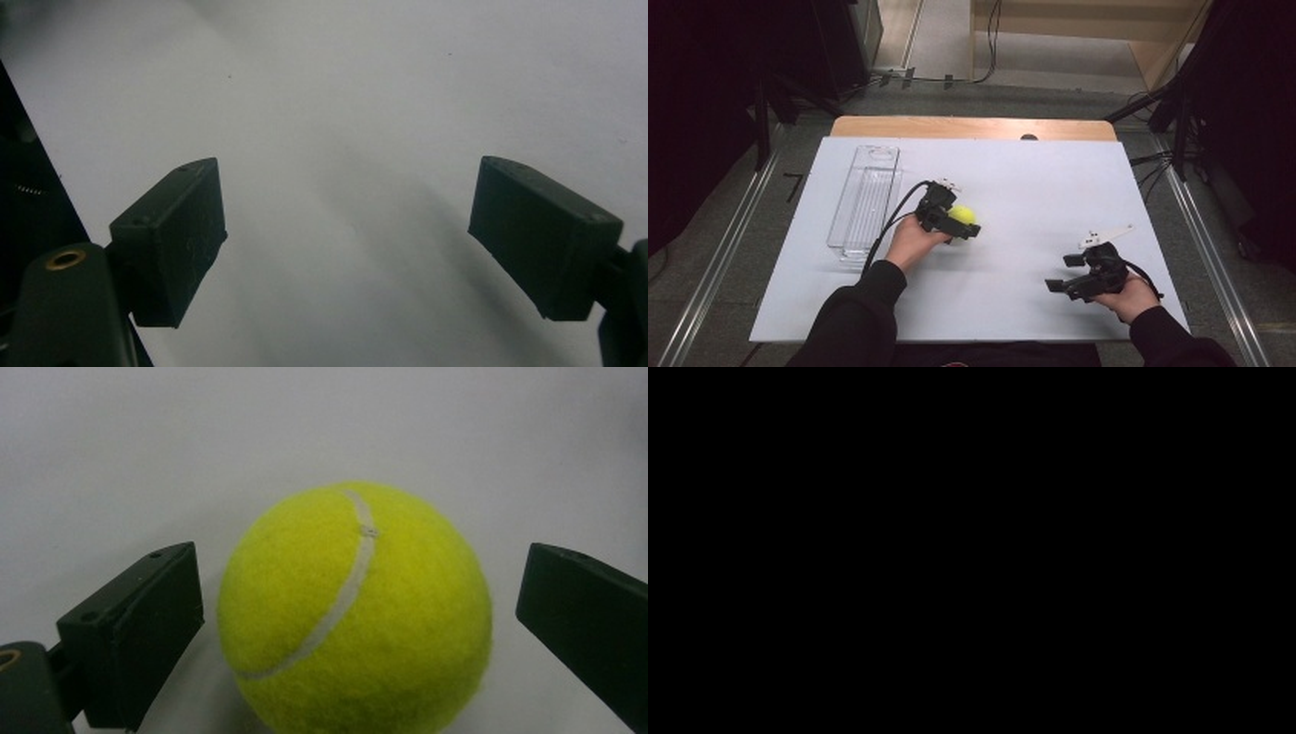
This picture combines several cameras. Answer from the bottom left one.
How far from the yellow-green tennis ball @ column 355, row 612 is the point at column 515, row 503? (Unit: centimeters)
About 14.3 cm.
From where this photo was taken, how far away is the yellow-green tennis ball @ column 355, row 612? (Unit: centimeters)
I'd say 5.6 cm.
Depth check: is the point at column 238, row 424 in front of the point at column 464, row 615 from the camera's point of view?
No.
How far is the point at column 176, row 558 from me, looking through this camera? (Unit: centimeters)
The depth is 8.1 cm.
